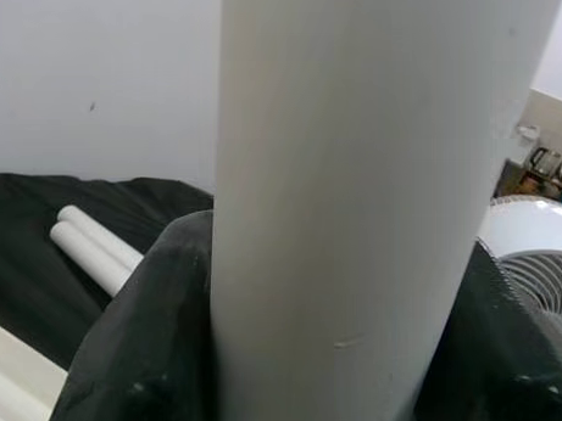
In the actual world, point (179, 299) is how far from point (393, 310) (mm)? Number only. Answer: 26
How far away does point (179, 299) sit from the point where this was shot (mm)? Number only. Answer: 64
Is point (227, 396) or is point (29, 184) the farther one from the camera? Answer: point (29, 184)
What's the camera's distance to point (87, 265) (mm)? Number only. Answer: 588
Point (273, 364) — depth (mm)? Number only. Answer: 62
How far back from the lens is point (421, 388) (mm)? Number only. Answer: 69
